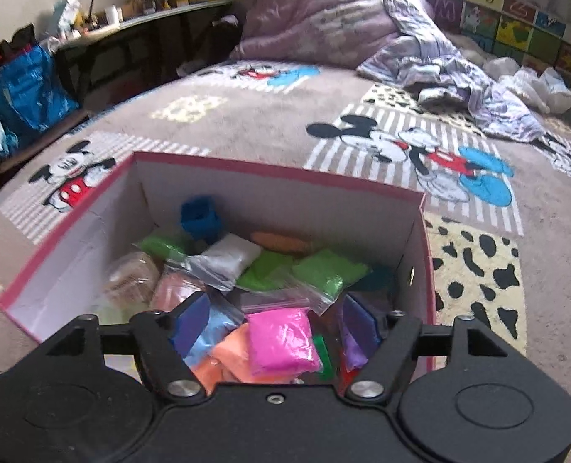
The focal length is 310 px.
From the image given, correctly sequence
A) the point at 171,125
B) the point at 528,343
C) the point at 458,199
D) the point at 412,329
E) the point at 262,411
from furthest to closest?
the point at 171,125, the point at 458,199, the point at 528,343, the point at 412,329, the point at 262,411

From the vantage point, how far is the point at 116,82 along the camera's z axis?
5.015ft

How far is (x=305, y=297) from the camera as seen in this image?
0.234m

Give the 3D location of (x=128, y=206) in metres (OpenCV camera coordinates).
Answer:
(-0.162, -0.026, 0.291)

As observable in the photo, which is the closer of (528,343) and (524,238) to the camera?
(528,343)

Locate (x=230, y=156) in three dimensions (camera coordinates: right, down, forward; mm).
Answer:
(-86, -116, 467)

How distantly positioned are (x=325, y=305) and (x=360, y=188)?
0.097 meters

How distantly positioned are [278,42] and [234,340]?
966 millimetres

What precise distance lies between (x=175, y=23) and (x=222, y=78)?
125.6cm

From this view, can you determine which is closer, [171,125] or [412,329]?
[412,329]

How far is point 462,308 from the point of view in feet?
0.877

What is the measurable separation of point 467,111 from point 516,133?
5.56 inches

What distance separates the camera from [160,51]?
1684mm

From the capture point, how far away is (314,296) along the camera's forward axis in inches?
9.18

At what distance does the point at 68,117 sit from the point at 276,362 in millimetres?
1301

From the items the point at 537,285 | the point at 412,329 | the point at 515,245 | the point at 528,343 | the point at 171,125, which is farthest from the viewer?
the point at 171,125

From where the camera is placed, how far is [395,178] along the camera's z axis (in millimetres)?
421

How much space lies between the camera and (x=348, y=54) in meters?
0.827

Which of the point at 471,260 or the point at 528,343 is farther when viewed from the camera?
the point at 471,260

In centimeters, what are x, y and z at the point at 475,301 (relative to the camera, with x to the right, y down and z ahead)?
(19.7, 7.3, 27.2)

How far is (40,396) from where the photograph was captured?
0.042m

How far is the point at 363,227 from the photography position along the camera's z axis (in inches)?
10.44

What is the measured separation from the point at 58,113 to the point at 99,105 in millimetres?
626
